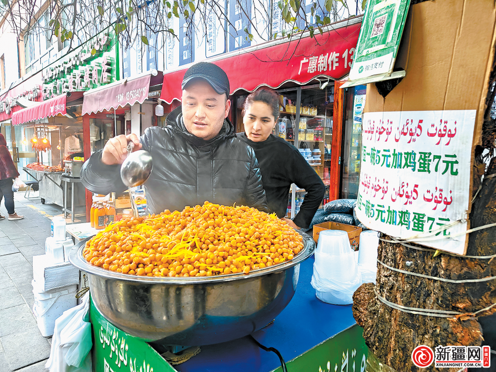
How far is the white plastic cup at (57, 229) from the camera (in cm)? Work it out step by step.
Edge pixels: (58, 216), (58, 240)
Real size: about 25.0 cm
Size in pixels = 240 - 216 = 24 px
Focal length: about 300 px
Distance from the camera = focal length * real size / size in pixels = 300 * 25.0 / 24 = 312.5 cm
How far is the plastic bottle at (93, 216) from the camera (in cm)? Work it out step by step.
Edge pixels: (93, 202), (92, 227)
Real size: about 33.9 cm
Size in pixels = sqrt((93 - 92)^2 + (227 - 202)^2) = 25 px
Distance from the camera = focal length * real size / size in pixels = 300 * 33.9 / 25 = 406.8 cm
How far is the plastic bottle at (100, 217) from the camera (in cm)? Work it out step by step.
Edge pixels: (99, 201), (99, 229)
Real size: about 37.5 cm
Size in pixels = 229 - 201 = 28 px
Distance from the camera = focal length * real size / size in pixels = 300 * 37.5 / 28 = 401.8 cm
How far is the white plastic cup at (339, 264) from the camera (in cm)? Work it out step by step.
Edge pixels: (314, 266), (357, 266)
Real size: about 23.5 cm
Size in pixels = 357 - 314 = 43 px
Distance from the camera = focal length * real size / size in pixels = 300 * 23.5 / 43 = 164.0 cm
